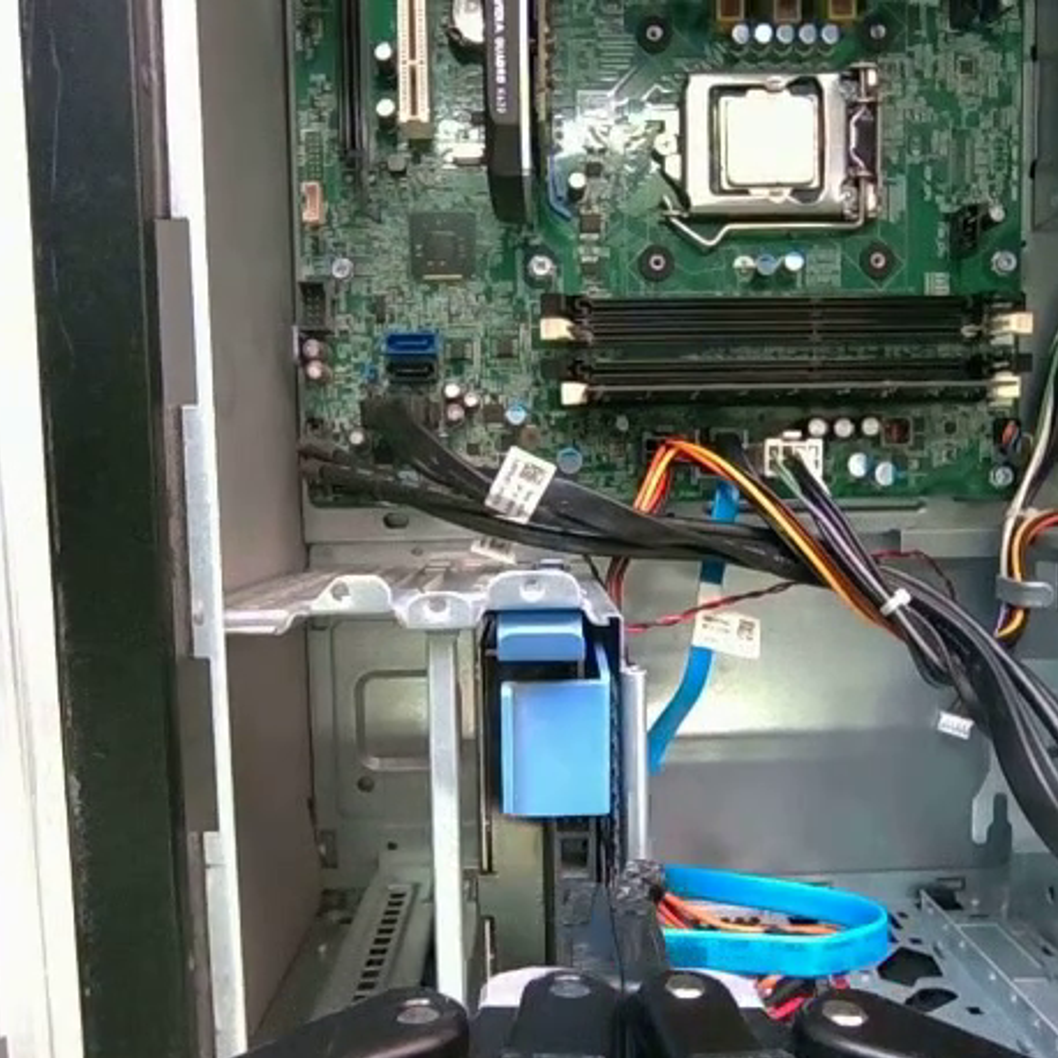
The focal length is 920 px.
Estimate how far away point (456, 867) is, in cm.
18.0
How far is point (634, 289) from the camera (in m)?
0.305
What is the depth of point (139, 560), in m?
0.154
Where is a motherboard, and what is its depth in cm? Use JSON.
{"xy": [604, 229], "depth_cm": 30.4}
